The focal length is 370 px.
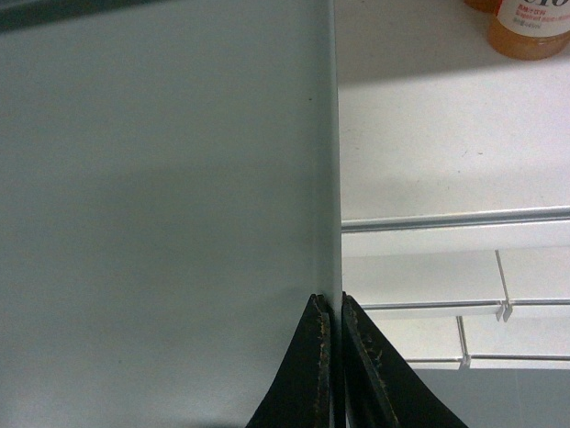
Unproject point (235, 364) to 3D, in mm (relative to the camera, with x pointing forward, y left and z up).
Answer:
(107, 15, -44)

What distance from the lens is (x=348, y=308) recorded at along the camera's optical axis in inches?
3.46

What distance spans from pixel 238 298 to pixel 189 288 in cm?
1.7

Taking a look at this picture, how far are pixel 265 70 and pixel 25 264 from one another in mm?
116

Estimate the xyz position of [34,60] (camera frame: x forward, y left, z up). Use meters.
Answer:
(0.174, 0.116, 0.071)

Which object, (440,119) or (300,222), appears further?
(440,119)

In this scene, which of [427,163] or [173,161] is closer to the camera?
[173,161]

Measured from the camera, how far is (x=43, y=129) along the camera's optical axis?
0.517 ft

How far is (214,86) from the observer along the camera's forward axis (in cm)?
14.2

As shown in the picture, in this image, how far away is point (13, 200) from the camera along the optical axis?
0.150m

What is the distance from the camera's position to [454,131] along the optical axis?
0.905 ft

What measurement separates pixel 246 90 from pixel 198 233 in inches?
2.23

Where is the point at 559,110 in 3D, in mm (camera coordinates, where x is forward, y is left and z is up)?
(266, -202, 76)

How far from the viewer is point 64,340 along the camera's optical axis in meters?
0.122

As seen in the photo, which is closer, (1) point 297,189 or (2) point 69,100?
(1) point 297,189

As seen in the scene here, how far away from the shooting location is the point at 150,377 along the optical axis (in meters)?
0.112

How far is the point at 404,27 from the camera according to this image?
343mm

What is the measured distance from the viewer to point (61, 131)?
0.154m

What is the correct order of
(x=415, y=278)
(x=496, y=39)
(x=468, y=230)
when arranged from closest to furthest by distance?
1. (x=468, y=230)
2. (x=496, y=39)
3. (x=415, y=278)

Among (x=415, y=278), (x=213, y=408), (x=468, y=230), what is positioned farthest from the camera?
(x=415, y=278)

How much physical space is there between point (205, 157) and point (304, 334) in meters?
0.078

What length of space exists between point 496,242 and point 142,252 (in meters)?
0.234

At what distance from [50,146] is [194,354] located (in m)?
0.108
